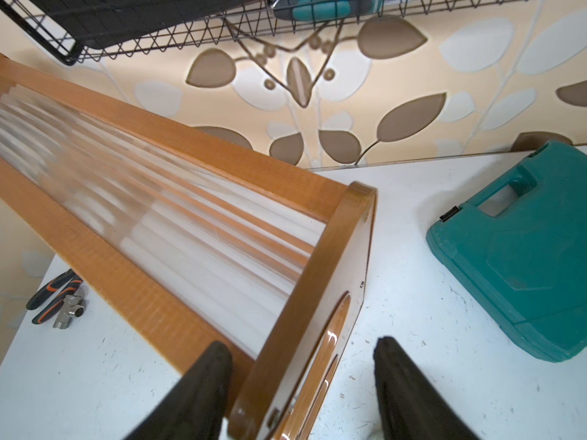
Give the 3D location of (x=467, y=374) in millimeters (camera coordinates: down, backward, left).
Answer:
(182, -311, -221)

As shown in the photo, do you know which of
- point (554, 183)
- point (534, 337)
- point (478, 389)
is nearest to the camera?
point (534, 337)

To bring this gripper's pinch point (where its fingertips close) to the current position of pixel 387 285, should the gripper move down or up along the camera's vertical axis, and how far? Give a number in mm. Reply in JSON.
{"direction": "down", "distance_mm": 44}

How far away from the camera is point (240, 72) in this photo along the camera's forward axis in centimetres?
33.1

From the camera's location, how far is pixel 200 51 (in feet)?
1.019

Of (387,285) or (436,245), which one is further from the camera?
(387,285)

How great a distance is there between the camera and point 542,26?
0.883 ft

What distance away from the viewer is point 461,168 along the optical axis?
426 millimetres

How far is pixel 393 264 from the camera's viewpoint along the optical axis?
1.266ft

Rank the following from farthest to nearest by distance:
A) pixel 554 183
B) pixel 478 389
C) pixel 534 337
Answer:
pixel 554 183 → pixel 478 389 → pixel 534 337

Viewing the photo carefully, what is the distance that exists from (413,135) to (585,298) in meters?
0.285

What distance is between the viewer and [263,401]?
0.230 ft

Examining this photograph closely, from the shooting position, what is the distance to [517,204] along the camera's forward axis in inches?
12.85

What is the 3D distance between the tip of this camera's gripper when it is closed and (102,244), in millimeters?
102

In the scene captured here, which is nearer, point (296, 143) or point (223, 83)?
point (223, 83)

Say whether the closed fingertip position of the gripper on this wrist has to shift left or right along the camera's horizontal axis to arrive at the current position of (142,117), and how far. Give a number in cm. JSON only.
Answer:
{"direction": "left", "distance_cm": 8.9}

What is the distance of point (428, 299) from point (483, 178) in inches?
8.67

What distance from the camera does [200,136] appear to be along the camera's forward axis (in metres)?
0.126

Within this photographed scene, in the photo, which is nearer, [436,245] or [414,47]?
[414,47]

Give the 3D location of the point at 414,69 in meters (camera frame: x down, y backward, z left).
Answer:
(-0.185, -0.318, -0.159)

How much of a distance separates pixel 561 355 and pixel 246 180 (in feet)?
1.247

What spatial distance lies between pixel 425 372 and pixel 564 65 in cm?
40.9

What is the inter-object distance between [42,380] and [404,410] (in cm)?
63.4

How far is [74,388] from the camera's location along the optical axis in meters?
0.424

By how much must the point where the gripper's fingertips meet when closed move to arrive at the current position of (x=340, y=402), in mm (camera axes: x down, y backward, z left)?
(177, -234, -61)

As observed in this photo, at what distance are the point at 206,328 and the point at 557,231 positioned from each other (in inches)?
16.48

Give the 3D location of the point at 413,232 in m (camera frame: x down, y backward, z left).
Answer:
(0.019, -0.399, -0.197)
